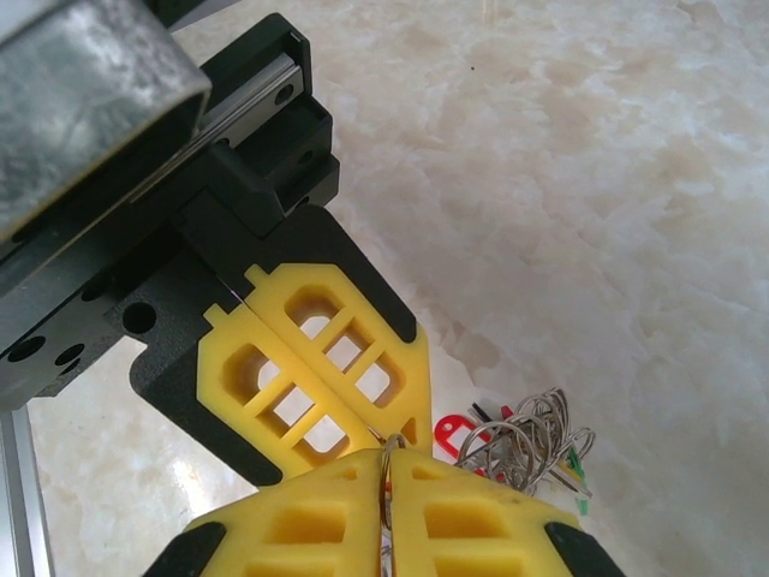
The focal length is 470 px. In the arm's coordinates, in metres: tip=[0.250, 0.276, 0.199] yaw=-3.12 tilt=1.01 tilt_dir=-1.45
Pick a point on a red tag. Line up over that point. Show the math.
Red tag: pixel (454, 434)
Spot straight below the gripper: (438, 543)
Error right in the image ≈ 0.013 m
Error up in the image ≈ 0.057 m
Image right, in the arm's axes = (cos(yaw), sin(yaw)) = (cos(-3.12), sin(-3.12)) = (-1.000, -0.022)
Image up, in the arm's axes = (-sin(yaw), cos(yaw)) = (0.022, -1.000)
Move = error right × image right + error up × image up = 0.013 × (-1.000, -0.022) + 0.057 × (0.022, -1.000) = (-0.012, -0.057) m
New position = tip + move = (0.250, 0.276) + (-0.012, -0.057) = (0.238, 0.219) m
Length of the move = √((-0.012)² + (-0.057)²) = 0.058 m
Lined up already (within 0.02 m)? 0.058 ≥ 0.02, so no
